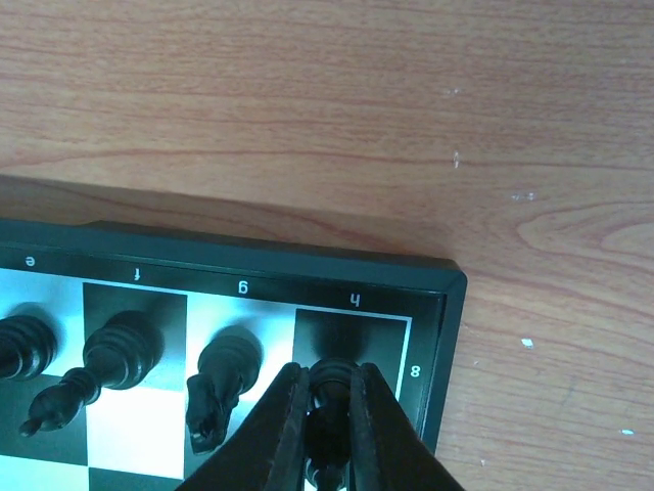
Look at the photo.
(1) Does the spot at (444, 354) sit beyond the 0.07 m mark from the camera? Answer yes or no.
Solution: yes
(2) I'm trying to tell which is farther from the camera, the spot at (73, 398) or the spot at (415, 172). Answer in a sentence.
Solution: Given the spot at (73, 398) and the spot at (415, 172), the farther one from the lens is the spot at (415, 172).
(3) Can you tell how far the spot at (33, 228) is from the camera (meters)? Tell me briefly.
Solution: The scene depth at the spot at (33, 228) is 0.114 m.
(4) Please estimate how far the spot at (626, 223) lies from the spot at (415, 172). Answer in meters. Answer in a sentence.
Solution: The straight-line distance between the spot at (626, 223) and the spot at (415, 172) is 0.066 m.
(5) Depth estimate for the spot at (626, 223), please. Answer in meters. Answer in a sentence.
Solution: The camera is separated from the spot at (626, 223) by 0.119 m.
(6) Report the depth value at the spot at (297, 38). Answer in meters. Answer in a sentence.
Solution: Looking through the camera, the spot at (297, 38) is about 0.114 m away.
